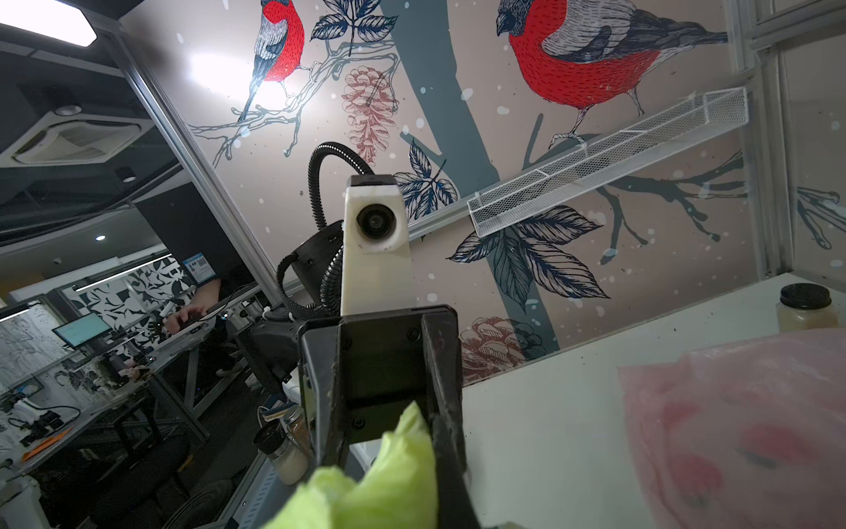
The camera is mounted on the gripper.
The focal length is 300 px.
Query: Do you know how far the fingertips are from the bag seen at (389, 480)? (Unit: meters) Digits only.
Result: 0.028
